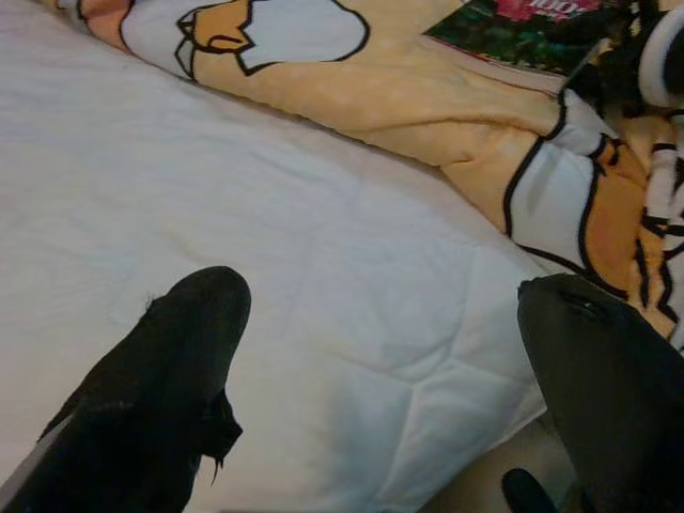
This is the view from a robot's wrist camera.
depth check: the surface at (x=3, y=208) vs the surface at (x=569, y=323), which is farther
The surface at (x=3, y=208)
Please give distance of the surface at (x=277, y=245) from the surface at (x=600, y=343).
262mm
Okay, the surface at (x=16, y=43) versus the surface at (x=600, y=343): which one's closer to the camera?
The surface at (x=600, y=343)
For my depth test, please say which of the surface at (x=223, y=322) and the surface at (x=277, y=245) is the farther object.
The surface at (x=277, y=245)
How far is the surface at (x=589, y=63) from where the picture was taken?
362mm
Estimate the distance that separates the surface at (x=3, y=208) and the surface at (x=223, y=322).
356mm
